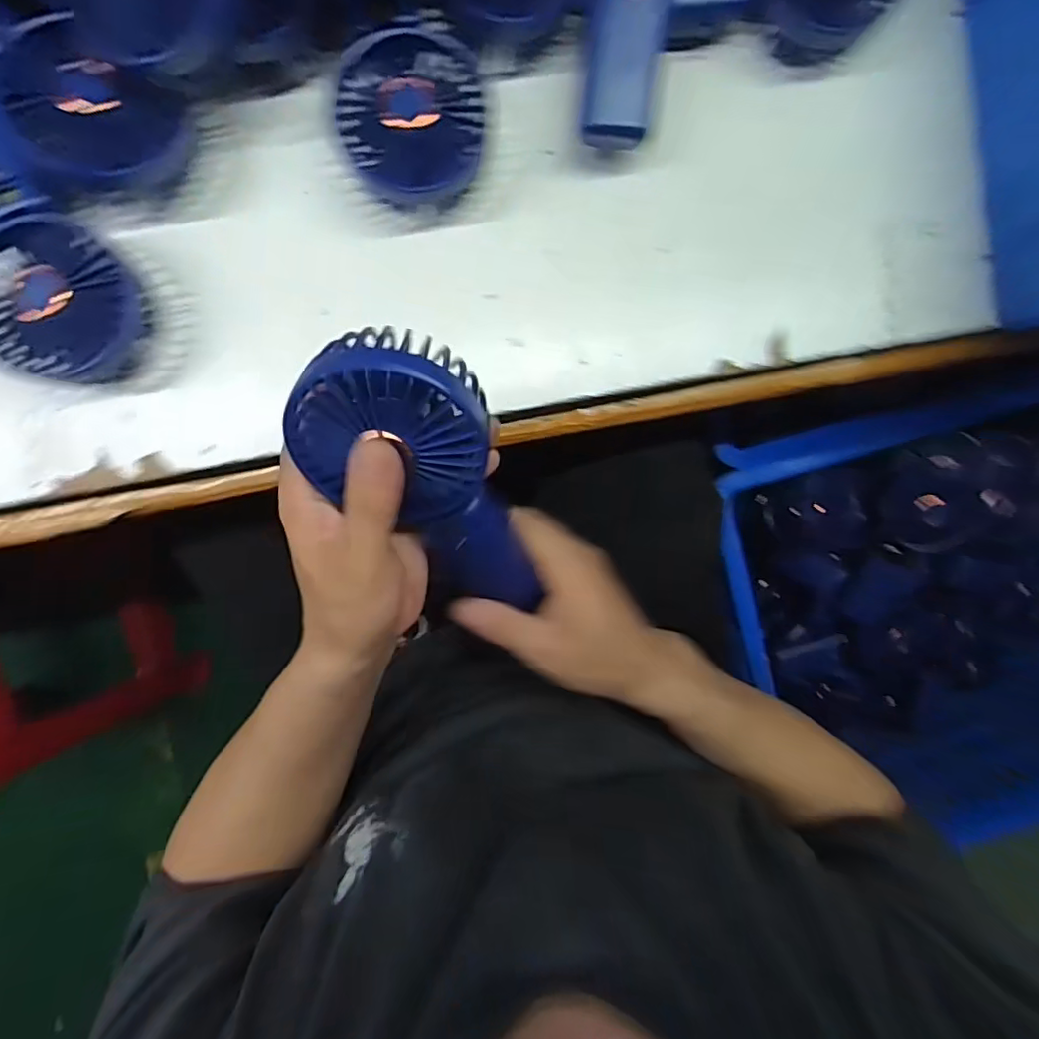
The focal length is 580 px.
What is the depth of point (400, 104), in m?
0.299
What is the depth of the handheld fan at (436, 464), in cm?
27.3
